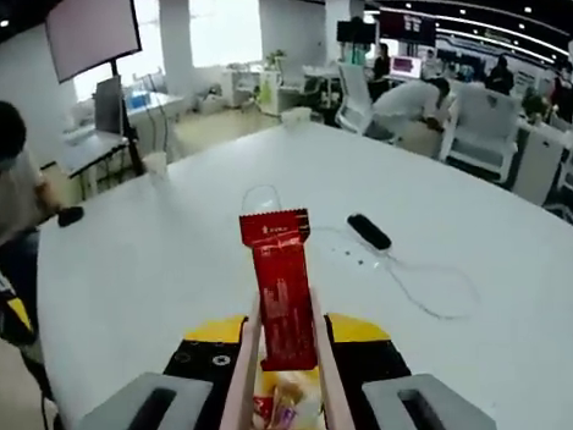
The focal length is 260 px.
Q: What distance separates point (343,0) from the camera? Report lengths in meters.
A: 4.388
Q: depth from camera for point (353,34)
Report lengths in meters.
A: 3.063
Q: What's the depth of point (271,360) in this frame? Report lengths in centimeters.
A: 12.3
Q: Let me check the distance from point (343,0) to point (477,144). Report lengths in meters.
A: 5.464
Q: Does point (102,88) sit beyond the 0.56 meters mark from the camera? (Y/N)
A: Y
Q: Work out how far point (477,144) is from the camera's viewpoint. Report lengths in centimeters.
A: 132.0
